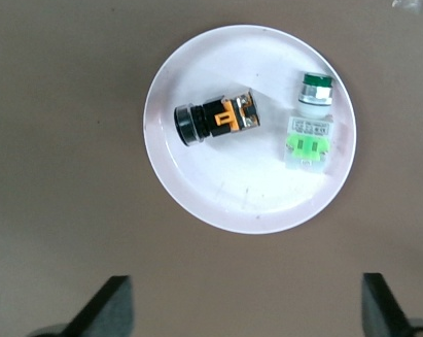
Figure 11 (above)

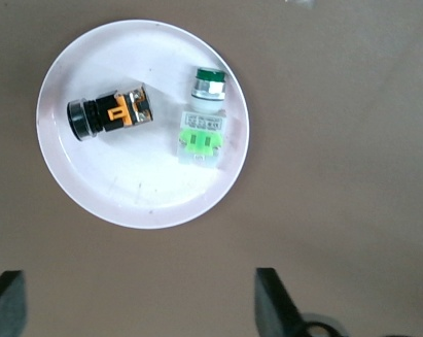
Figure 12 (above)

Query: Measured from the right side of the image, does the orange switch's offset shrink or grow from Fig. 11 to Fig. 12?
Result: grow
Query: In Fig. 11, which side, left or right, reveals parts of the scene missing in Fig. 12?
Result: left
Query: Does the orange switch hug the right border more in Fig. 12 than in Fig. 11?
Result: no
